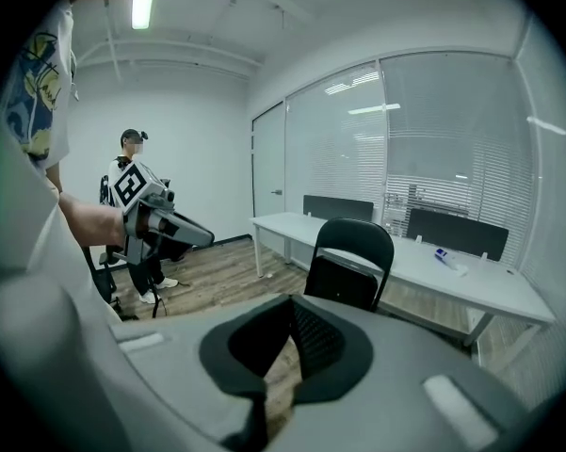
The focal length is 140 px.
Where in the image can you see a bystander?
(116,171)

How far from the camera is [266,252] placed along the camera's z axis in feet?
7.812

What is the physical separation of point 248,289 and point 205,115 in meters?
2.835

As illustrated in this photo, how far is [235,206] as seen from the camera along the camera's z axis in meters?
2.693

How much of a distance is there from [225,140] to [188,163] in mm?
770

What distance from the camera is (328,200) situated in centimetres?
138.4

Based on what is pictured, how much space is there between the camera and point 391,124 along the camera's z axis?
0.812 meters

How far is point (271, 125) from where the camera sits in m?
1.909

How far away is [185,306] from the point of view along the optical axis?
1.191m

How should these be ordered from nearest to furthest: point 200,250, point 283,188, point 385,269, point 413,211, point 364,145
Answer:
point 385,269 → point 413,211 → point 364,145 → point 283,188 → point 200,250

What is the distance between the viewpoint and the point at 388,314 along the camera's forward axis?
1011 millimetres

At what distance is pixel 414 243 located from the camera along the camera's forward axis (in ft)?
2.621

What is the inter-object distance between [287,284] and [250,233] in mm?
1610

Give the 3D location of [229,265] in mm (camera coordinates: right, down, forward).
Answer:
(-794, 574, 1997)

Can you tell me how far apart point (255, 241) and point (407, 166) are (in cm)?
161.2

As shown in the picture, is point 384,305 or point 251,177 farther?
point 251,177

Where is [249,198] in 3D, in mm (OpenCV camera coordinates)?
(-673, -549, 2754)

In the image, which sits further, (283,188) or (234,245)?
(234,245)
